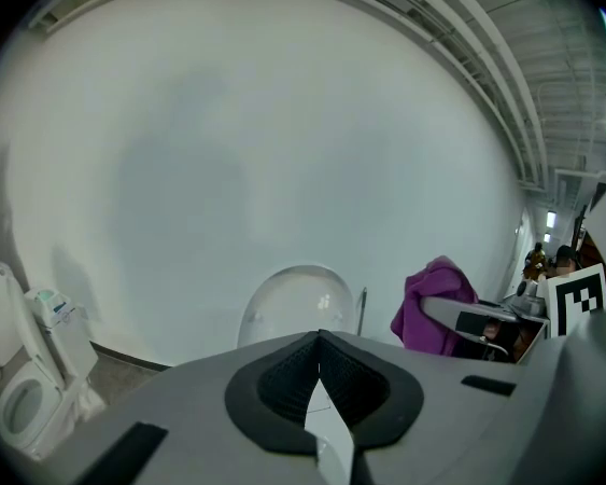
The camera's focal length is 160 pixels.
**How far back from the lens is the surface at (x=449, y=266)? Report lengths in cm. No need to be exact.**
13cm

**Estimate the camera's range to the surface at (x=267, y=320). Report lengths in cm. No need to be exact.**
45cm

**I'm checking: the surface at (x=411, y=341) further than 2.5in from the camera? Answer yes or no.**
yes

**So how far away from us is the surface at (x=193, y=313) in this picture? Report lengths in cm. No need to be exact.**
73cm

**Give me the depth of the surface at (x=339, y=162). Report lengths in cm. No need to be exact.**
71cm

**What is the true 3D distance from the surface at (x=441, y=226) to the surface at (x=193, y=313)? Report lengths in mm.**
1672mm

